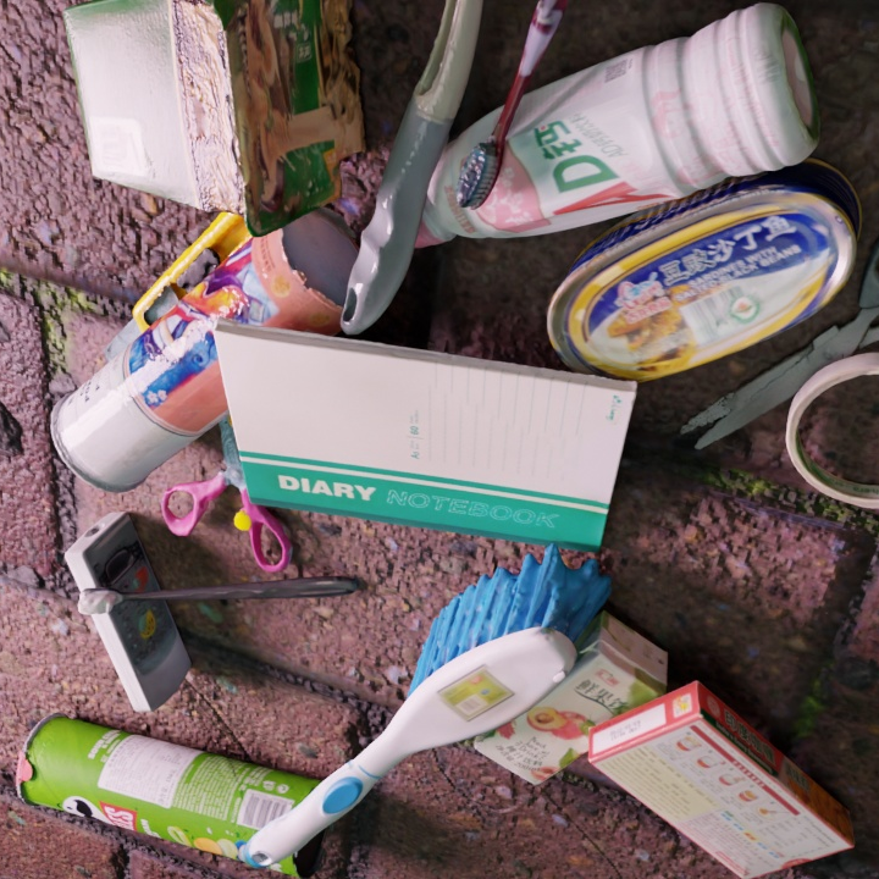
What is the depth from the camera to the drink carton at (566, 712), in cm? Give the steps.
Edge pixels: (511, 772), (645, 638)
True size across the view ~ 11.5 cm
Size in the image = sqrt((645 - 511)**2 + (772 - 638)**2) = 190 px
Focal length ~ 1120 px
Distance = focal length * true size / size in the image = 1120 * 11.5 / 190 = 67.8 cm
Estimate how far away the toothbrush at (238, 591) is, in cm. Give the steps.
Edge pixels: (78, 601), (359, 587)
True size across the view ~ 18.0 cm
Size in the image = sqrt((359 - 78)**2 + (601 - 587)**2) = 281 px
Distance = focal length * true size / size in the image = 1120 * 18.0 / 281 = 71.7 cm
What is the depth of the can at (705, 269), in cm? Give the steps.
Edge pixels: (546, 328), (861, 217)
True size across the view ~ 15.7 cm
Size in the image = sqrt((861 - 546)**2 + (328 - 217)**2) = 334 px
Distance = focal length * true size / size in the image = 1120 * 15.7 / 334 = 52.6 cm
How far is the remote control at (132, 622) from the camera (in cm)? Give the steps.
Edge pixels: (89, 527), (164, 703)
True size across the view ~ 13.1 cm
Size in the image = sqrt((164 - 89)**2 + (703 - 527)**2) = 191 px
Distance = focal length * true size / size in the image = 1120 * 13.1 / 191 = 76.8 cm
